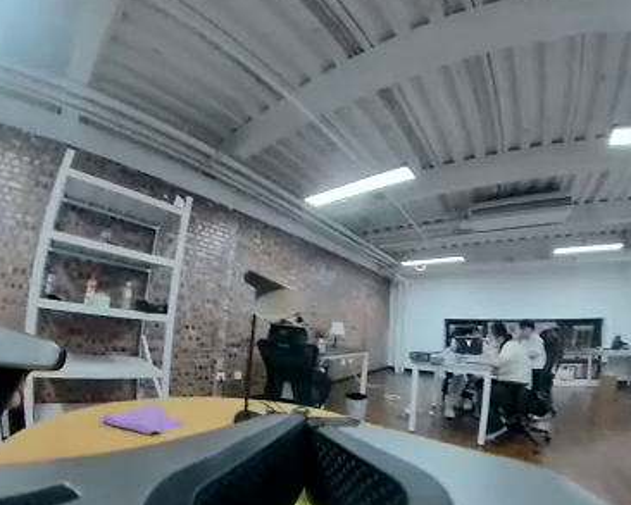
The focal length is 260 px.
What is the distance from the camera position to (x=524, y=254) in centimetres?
445.4

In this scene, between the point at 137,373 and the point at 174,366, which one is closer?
the point at 137,373

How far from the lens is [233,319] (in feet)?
9.64

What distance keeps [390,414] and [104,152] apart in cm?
428.5

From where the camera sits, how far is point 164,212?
6.455 feet

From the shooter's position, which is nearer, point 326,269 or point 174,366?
point 174,366

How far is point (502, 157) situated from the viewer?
8.448ft

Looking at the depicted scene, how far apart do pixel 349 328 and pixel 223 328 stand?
9.132 feet

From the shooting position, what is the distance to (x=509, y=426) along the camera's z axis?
1.91m

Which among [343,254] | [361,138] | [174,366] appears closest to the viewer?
[174,366]

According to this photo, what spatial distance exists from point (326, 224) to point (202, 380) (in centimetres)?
280.3

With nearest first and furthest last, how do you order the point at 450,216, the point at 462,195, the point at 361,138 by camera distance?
the point at 361,138
the point at 462,195
the point at 450,216

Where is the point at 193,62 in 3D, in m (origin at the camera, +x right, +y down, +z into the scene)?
(-0.984, -1.621, 1.858)

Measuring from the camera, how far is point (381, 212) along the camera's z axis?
14.712ft

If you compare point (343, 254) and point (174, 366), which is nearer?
point (174, 366)

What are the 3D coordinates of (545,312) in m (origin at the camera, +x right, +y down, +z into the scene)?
(4.503, 1.029, 4.088)

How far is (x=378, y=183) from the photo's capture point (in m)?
2.44

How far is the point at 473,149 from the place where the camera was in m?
2.65

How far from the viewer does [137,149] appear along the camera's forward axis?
233.2cm

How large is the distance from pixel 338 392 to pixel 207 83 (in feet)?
14.16

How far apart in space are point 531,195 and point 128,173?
15.934ft

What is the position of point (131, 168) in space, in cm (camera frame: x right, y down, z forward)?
(-182.5, -90.2, 227.7)

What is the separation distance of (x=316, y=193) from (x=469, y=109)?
1.73 m
